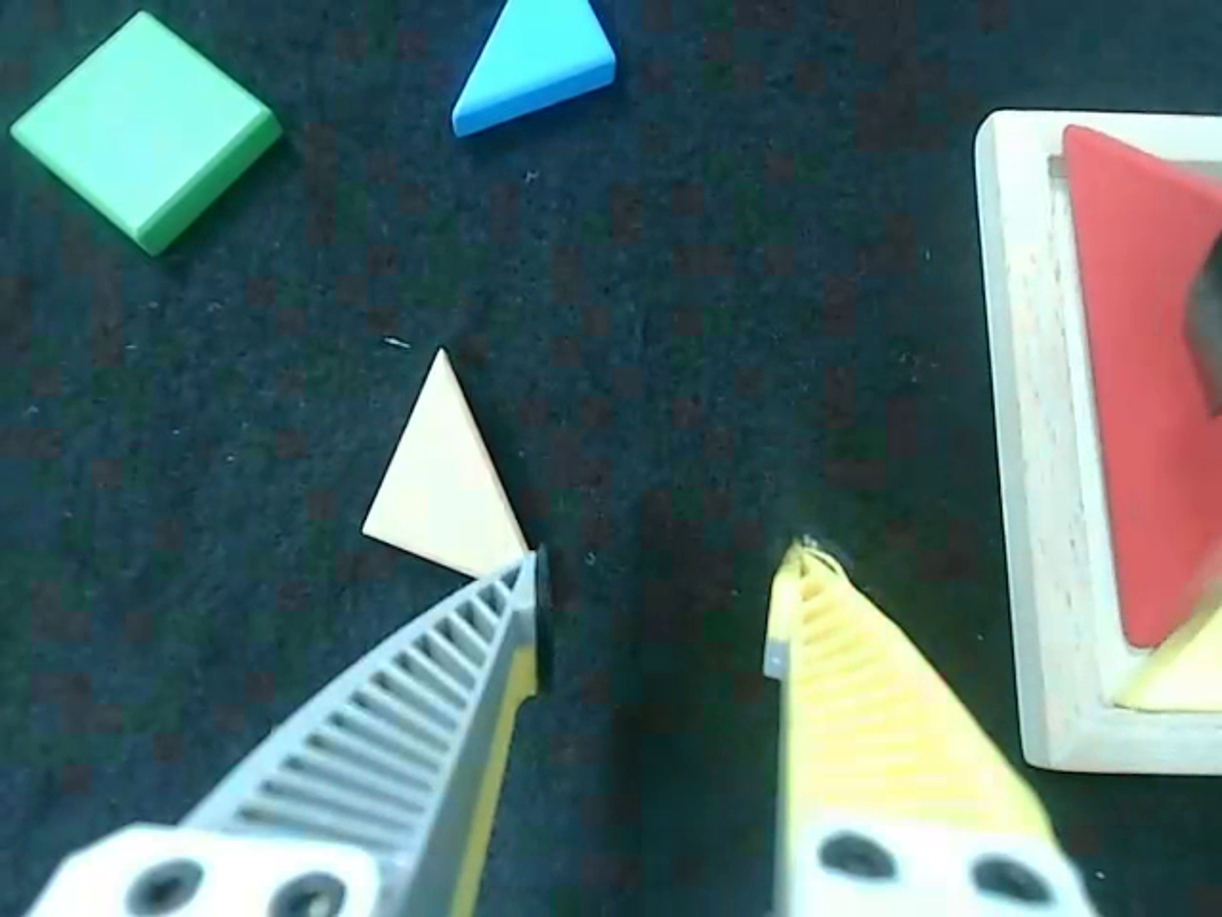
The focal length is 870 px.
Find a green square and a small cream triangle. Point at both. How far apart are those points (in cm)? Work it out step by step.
Green square: pixel (146, 128), depth ≈ 16.1 cm
Small cream triangle: pixel (440, 507), depth ≈ 14.7 cm
Difference across the image ≈ 8.9 cm
Depth difference = 16.1 - 14.7 = 1.4 cm
Total distance = √(difference across the image² + depth difference²) = √(8.9² + 1.4²) = 9.0 cm
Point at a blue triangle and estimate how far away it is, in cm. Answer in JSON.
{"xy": [548, 56], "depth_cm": 16.9}
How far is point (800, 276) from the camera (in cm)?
16.5
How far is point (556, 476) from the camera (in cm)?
15.6
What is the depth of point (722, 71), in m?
0.174
